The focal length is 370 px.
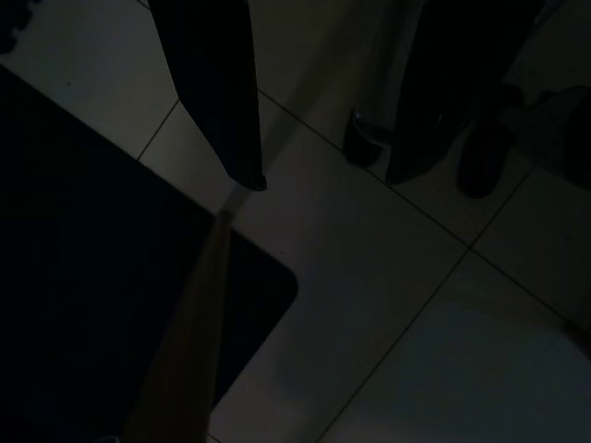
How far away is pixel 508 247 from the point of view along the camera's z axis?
2.125 feet

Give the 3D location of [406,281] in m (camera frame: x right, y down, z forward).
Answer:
(0.202, 0.102, 0.668)

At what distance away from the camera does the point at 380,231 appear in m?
0.655

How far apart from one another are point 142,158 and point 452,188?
0.550 metres

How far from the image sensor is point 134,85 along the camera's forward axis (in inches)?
24.83

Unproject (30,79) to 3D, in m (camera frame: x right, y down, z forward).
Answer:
(-0.467, -0.256, 0.630)

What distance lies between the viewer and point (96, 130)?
64.0 cm

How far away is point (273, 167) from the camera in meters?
0.645

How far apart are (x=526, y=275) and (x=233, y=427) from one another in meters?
0.635

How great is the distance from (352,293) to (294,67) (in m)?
0.415

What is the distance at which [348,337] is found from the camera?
2.271 feet

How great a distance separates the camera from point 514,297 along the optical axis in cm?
66.0

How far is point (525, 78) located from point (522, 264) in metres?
0.322

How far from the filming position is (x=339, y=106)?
625mm

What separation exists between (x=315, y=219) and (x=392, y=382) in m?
0.355

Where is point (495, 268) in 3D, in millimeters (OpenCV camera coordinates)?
(358, 76, 654)

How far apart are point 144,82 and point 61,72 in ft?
0.485

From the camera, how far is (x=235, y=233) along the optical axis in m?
0.658
